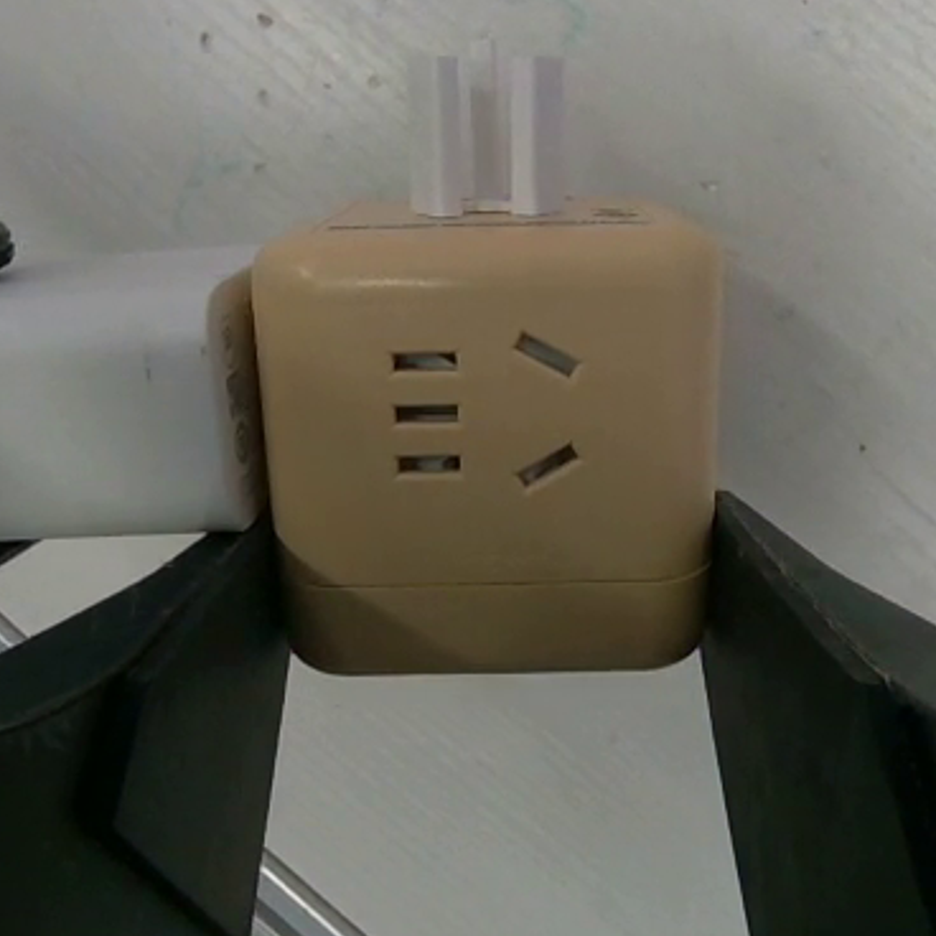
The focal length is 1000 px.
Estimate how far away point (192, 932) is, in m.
0.10
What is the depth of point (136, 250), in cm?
24.0
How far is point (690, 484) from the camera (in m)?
0.12
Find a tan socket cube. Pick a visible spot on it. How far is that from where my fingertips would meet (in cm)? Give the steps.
Where the fingertips would meet: at (499, 515), depth ≈ 14.9 cm
Tan socket cube: at (492, 380), depth ≈ 11.8 cm
Ahead = object depth - fingertip depth = 11.8 - 14.9 = -3.1 cm
Right of the fingertips ≈ -0.1 cm
Down from the fingertips ≈ -2.0 cm
Straight-line distance = √(ahead² + right² + down²) = √((-3.1)² + (-0.1)² + (-2.0)²) = 3.7 cm
